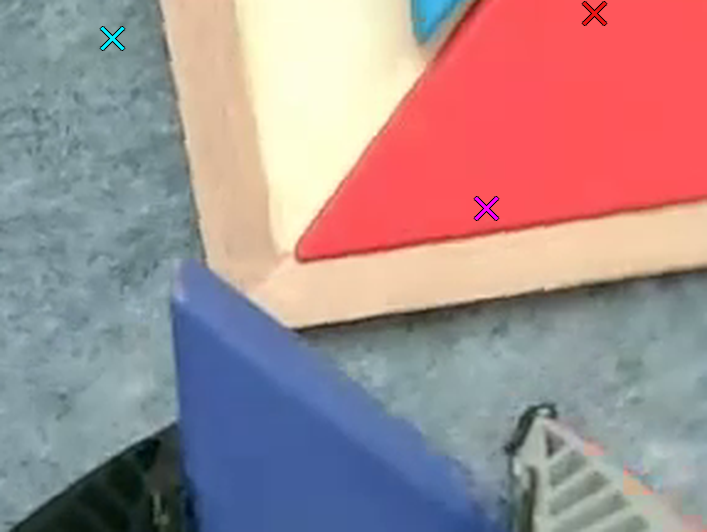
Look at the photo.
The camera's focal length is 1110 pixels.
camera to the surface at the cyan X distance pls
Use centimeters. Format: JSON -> {"value_cm": 16.6}
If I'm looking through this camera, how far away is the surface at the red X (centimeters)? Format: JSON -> {"value_cm": 15.9}
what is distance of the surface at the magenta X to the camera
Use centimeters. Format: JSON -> {"value_cm": 16.6}
